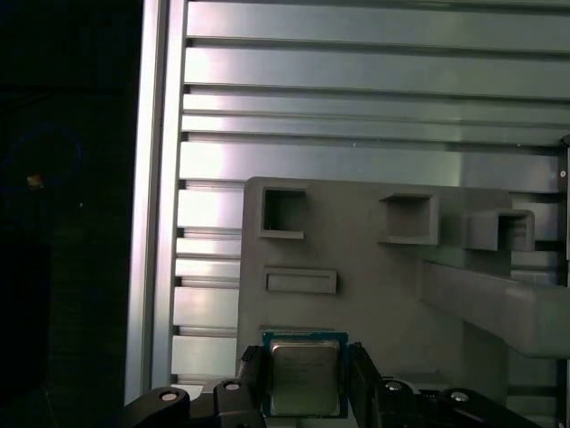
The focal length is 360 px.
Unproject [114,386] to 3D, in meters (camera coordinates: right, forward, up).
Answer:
(-0.549, 1.126, -0.552)

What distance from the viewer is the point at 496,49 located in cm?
30.0

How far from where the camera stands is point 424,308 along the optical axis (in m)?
0.282

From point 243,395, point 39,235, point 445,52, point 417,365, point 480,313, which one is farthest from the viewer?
point 39,235

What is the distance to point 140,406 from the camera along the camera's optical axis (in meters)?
0.095

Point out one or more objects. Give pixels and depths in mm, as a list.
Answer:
- cpu (303, 378): 145 mm

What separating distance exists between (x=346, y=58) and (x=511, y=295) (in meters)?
0.225

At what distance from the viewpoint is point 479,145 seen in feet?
0.973

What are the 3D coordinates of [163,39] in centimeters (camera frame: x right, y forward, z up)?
(-10.4, 30.4, 14.9)

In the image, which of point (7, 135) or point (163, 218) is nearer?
point (163, 218)

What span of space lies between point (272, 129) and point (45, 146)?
3.834 ft

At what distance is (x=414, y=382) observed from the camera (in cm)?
26.4

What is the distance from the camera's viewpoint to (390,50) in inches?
11.90

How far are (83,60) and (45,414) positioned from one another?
1154 millimetres

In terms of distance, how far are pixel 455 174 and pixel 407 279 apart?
0.313ft

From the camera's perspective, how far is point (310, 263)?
284 millimetres

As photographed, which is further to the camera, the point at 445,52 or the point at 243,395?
the point at 445,52

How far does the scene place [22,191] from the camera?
45.35 inches
